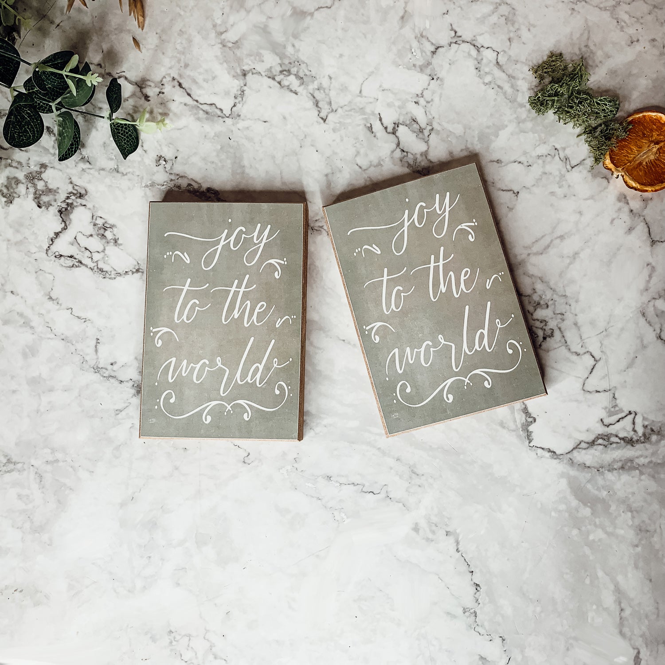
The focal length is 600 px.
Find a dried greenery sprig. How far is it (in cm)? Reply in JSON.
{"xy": [578, 103], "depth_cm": 38.7}
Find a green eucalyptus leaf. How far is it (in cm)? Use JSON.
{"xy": [64, 131], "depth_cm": 38.5}
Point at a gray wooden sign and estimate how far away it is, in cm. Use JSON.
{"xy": [433, 300], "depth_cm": 39.1}
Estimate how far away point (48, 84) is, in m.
0.376
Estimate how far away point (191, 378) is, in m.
0.392
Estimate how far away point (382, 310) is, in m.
0.391
